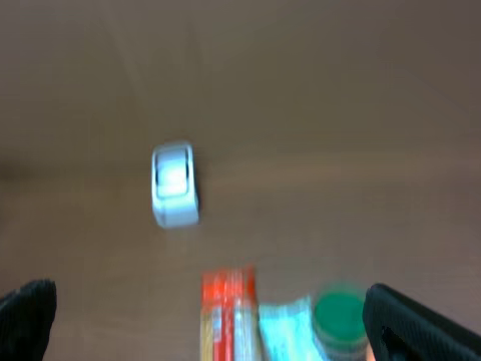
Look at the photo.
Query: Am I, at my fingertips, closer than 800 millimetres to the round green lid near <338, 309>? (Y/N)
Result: Y
